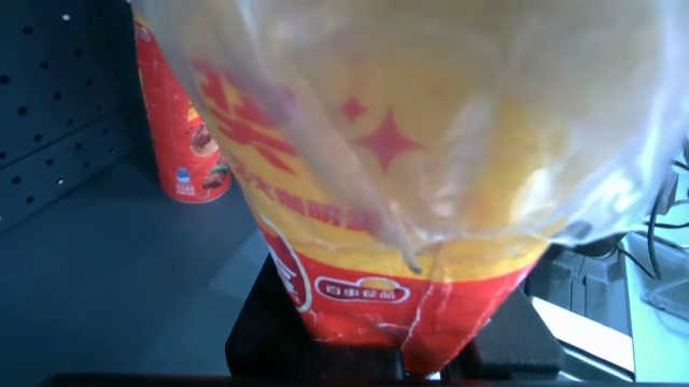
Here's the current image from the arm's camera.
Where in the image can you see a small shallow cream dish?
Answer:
no small shallow cream dish in this image
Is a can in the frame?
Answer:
yes
